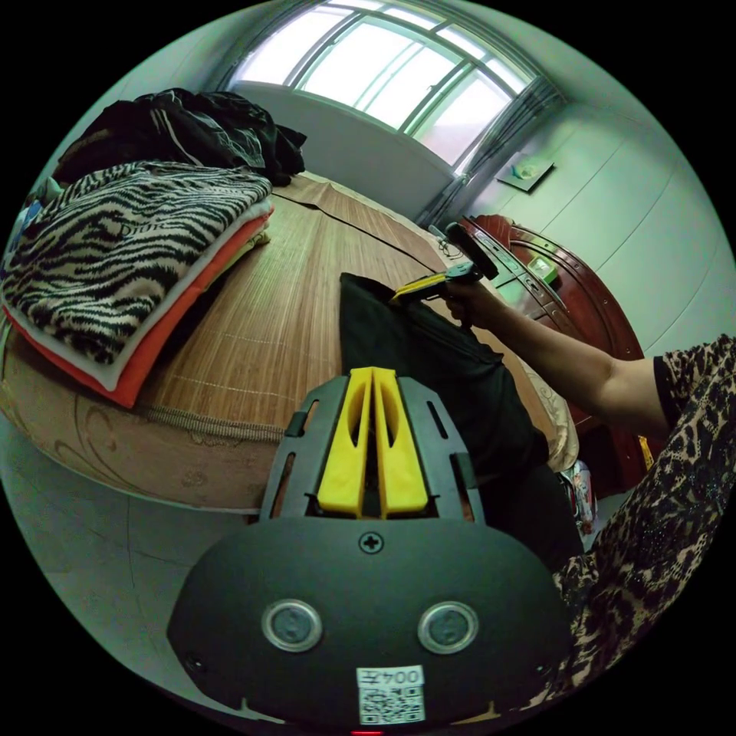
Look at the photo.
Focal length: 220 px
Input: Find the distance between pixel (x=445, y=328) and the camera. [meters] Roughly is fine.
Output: about 0.58 m
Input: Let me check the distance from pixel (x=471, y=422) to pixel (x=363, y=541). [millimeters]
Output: about 397 mm
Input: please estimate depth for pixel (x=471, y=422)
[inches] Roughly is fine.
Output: about 15 in
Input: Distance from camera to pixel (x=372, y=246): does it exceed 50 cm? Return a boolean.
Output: true
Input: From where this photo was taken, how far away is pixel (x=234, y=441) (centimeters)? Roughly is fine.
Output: about 18 cm
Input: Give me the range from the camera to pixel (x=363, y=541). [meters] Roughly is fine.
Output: about 0.05 m
